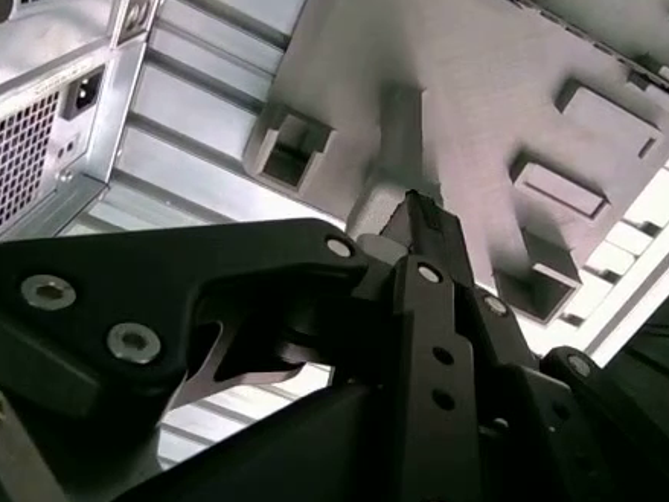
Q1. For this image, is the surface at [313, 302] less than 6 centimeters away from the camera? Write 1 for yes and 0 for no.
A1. 0

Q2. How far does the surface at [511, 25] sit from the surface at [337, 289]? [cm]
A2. Around 24.8 centimeters.

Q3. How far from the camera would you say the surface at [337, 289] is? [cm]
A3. 11.1 centimeters.

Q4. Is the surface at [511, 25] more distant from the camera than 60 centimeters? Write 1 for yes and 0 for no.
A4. 0

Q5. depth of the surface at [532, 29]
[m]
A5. About 0.307 meters from the camera.

